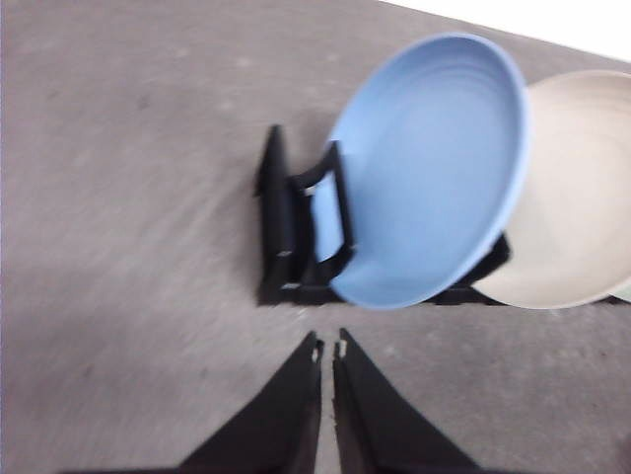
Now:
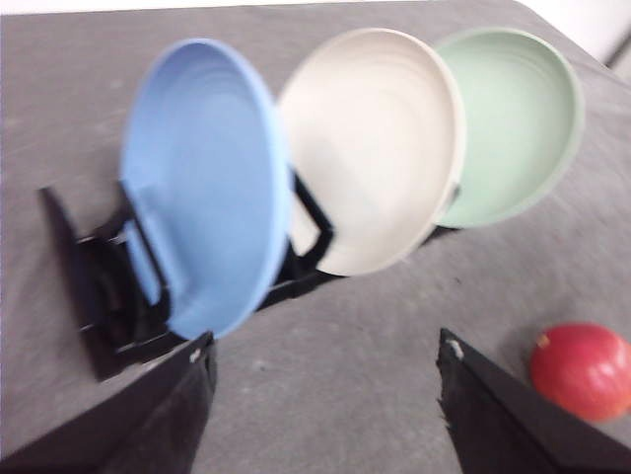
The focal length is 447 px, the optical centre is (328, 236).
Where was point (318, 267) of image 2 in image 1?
[473, 285]
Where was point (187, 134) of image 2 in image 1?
[408, 120]
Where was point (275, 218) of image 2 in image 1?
[498, 221]
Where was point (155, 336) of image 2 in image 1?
[318, 285]
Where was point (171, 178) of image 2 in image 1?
[373, 154]
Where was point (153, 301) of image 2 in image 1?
[323, 257]
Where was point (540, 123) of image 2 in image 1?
out of view
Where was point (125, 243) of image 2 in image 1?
[312, 197]
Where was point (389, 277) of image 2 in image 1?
[533, 324]
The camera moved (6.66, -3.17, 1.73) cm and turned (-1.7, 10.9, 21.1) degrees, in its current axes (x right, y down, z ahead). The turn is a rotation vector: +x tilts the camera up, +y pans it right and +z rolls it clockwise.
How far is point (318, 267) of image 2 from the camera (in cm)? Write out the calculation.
In image 1: (473, 285)
Lens distortion: small
Corrected for the turn = (473, 285) rotated by (1.7, -10.9, -21.1) degrees = (390, 232)
Parallax in x = 390 - 318 = 72 px
Pixels from centre = 390 - 328 = 62 px
Depth = (focal length × move right - pixels from centre × move ahead) / parallax = (447 × 6.66 - 62 × 1.73) / 72 = (2977.02 - 107.26) / 72 = 2869.76 / 72 = 39.9 cm
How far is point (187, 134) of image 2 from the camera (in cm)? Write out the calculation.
In image 1: (408, 120)
Lens distortion: small
Corrected for the turn = (408, 120) rotated by (1.7, -10.9, -21.1) degrees = (275, 101)
Parallax in x = 275 - 187 = 88 px
Pixels from centre = 275 - 328 = -53 px
Depth = (focal length × move right - pixels from centre × move ahead) / parallax = (447 × 6.66 - (-53) × 1.73) / 88 = (2977.02 - (-91.69)) / 88 = 3068.71 / 88 = 34.9 cm
